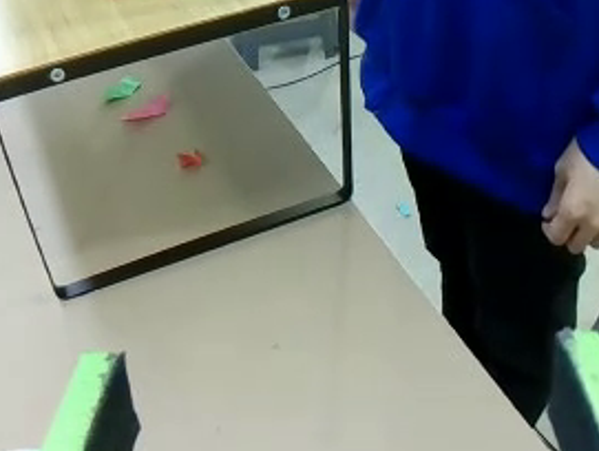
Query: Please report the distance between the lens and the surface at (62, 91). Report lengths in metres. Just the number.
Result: 0.670
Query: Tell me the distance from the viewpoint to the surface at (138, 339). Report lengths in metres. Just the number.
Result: 0.468
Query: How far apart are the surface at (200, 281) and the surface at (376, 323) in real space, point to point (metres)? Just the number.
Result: 0.115
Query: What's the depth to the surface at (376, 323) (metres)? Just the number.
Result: 0.471
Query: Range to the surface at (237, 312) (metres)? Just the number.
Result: 0.481
